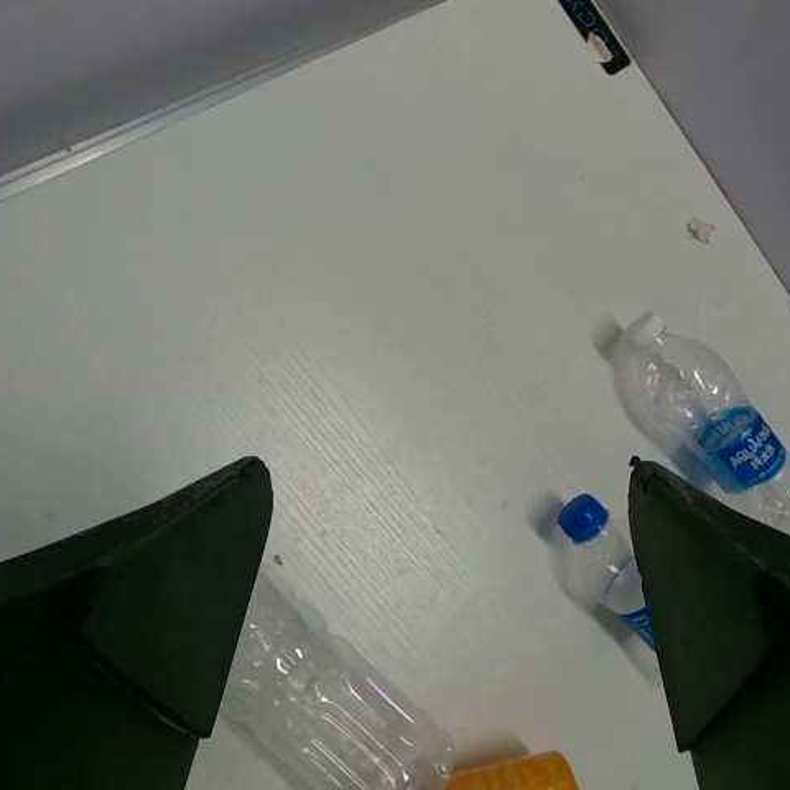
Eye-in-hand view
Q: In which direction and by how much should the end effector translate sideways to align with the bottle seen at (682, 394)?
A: Right 0.172 m
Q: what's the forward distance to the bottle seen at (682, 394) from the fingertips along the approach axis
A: 0.248 m
